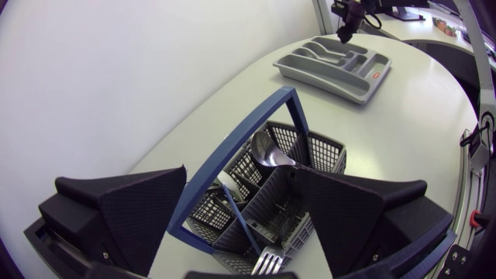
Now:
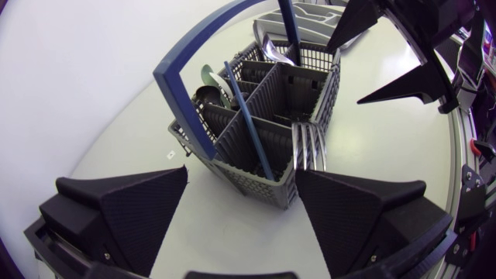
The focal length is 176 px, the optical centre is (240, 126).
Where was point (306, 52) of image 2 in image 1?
[314, 141]
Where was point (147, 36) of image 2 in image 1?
[167, 83]
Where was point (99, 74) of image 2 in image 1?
[123, 121]
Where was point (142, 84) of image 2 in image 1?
[165, 128]
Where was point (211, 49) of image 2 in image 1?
[231, 95]
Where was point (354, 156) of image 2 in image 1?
hidden
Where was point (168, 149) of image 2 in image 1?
hidden
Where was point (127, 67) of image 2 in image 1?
[149, 113]
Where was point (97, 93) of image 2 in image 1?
[122, 138]
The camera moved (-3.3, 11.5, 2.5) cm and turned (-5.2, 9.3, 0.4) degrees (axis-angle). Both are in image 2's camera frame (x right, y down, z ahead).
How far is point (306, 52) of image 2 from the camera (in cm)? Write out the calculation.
Match in image 1: (314, 141)
Lens distortion: too large to triangulate
Depth by eye ≈ 25.4 cm
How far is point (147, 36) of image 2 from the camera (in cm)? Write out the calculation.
Match in image 1: (167, 83)
Lens distortion: too large to triangulate
Depth by eye ≈ 52.0 cm
